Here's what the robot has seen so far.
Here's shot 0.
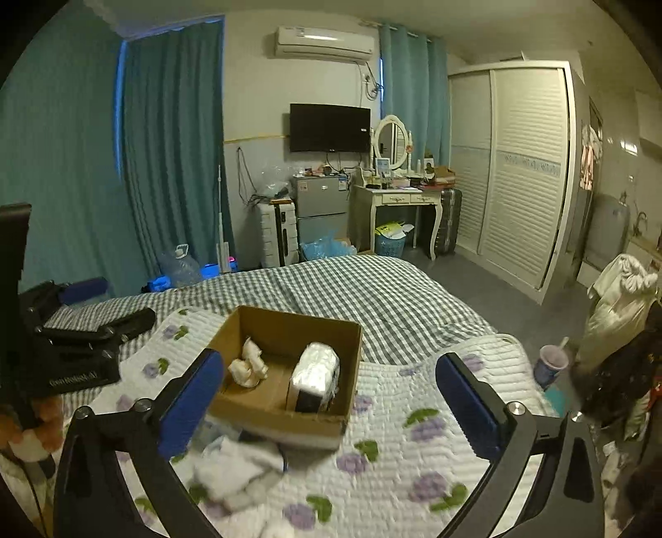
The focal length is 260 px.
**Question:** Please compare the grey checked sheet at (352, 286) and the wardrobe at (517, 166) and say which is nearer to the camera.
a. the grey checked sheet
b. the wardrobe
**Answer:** a

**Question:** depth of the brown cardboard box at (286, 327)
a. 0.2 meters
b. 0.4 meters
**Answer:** b

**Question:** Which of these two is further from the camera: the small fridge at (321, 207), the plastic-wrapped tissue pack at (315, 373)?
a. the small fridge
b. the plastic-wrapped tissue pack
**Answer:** a

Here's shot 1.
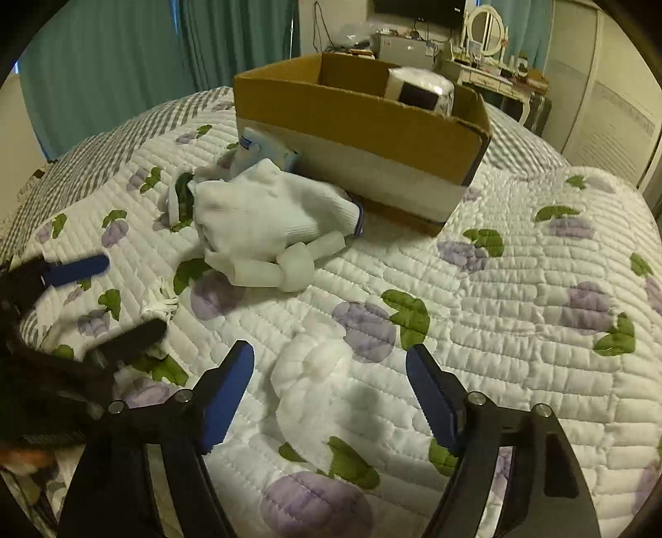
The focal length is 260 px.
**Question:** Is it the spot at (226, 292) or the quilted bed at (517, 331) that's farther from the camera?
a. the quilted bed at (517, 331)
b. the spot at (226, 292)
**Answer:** b

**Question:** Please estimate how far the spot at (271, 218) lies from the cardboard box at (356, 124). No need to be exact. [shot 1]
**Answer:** 0.1 meters

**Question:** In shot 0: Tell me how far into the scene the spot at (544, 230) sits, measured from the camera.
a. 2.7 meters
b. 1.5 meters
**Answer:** b

